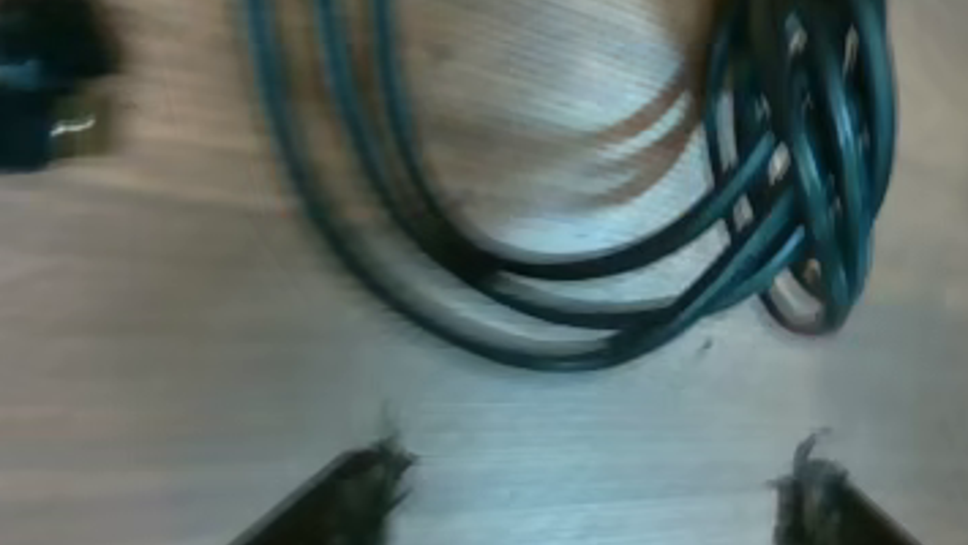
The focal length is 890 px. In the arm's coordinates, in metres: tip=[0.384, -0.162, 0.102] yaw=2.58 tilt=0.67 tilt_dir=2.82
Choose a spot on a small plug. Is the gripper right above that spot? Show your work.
Small plug: at (36, 36)
Spot straight below the gripper: (253, 213)
Offset right in the picture ≈ -0.034 m
Offset up in the picture ≈ 0.041 m
Picture right, in the arm's axes = (cos(yaw), sin(yaw)) = (cos(2.58), sin(2.58)) = (-0.846, 0.533)
Picture up, in the arm's axes = (-sin(yaw), cos(yaw)) = (-0.533, -0.846)
Move = offset right × picture right + offset up × picture up = -0.034 × (-0.846, 0.533) + 0.041 × (-0.533, -0.846) = (0.007, -0.053) m
Target = tip + move = (0.384, -0.162) + (0.007, -0.053) = (0.391, -0.215) m
Length of the move = √(0.007² + (-0.053)²) = 0.053 m
Lined up (within 0.02 m)? 0.053 ≥ 0.02, so no
